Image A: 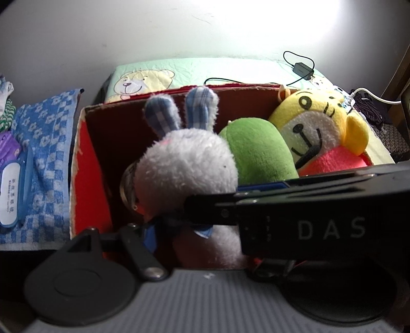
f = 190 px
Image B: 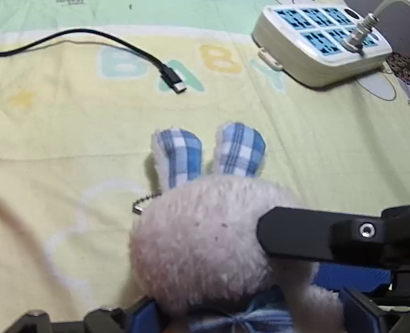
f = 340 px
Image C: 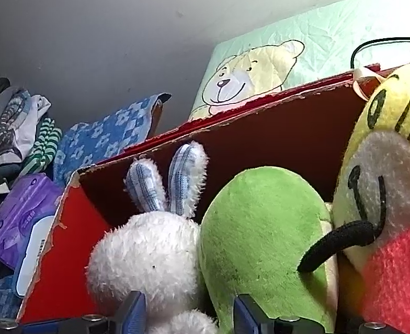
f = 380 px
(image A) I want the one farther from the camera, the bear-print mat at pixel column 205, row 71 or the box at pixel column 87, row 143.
The bear-print mat.
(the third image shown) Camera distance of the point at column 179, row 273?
20.1 cm.
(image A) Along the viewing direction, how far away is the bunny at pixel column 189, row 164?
11.2 cm.
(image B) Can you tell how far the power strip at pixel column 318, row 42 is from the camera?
29.3 cm.
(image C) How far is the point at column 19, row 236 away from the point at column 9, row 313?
12.1 cm.
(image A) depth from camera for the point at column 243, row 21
45.3 cm.
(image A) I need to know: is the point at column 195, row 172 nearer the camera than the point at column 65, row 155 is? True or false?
True.
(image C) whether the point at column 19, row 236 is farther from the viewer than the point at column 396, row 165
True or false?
True.
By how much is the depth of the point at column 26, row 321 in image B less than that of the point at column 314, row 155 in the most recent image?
16.1 cm.
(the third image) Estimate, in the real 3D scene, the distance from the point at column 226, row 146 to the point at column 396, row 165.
13.0 cm.
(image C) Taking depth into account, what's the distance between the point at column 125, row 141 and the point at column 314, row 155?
42.4 cm.
